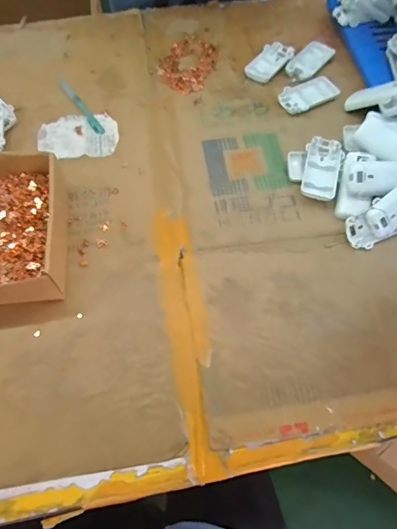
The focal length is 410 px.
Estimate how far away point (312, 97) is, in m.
0.65
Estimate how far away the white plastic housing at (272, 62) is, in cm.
69.0
